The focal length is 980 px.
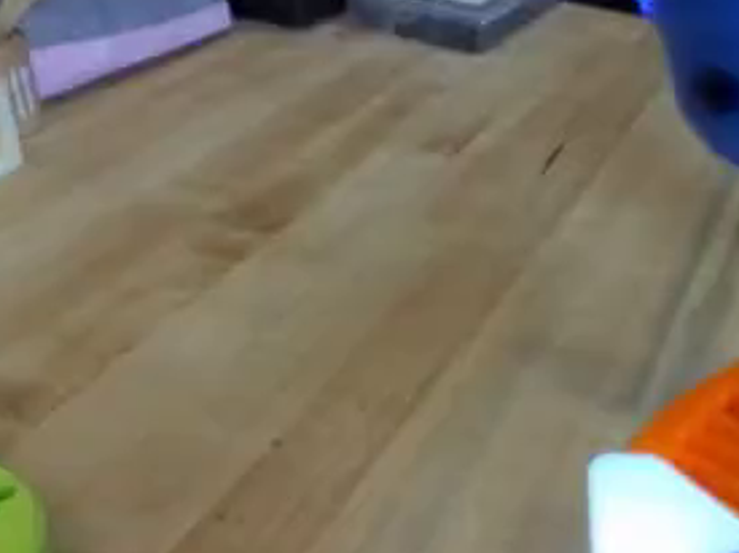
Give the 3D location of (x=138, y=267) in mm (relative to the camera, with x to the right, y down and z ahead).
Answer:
(-122, -4, 559)

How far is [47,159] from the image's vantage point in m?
0.667

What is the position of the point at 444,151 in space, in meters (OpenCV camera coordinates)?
(0.053, -0.086, 0.686)

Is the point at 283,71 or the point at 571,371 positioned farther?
the point at 283,71

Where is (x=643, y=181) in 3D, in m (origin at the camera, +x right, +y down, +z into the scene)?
(0.187, -0.066, 0.654)

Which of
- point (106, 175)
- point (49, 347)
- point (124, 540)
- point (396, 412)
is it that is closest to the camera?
point (124, 540)

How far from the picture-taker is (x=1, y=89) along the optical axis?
64.7cm

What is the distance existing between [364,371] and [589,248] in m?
0.178

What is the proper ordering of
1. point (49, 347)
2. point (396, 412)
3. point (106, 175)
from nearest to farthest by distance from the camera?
point (396, 412) < point (49, 347) < point (106, 175)

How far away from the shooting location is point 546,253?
1.871 feet

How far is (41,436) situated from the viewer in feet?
1.453

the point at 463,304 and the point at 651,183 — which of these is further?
the point at 651,183

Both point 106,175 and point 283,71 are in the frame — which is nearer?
point 106,175

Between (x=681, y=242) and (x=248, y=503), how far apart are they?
31.9 cm

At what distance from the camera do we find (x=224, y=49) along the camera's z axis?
2.739 feet

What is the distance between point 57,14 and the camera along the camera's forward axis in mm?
722

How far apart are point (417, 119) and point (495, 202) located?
135 mm

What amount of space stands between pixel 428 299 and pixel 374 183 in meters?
0.139

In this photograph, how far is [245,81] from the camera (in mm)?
783

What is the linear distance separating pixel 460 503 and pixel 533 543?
0.036 meters

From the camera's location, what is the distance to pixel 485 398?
457 millimetres

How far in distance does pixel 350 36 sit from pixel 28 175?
1.079ft

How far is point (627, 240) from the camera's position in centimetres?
58.6
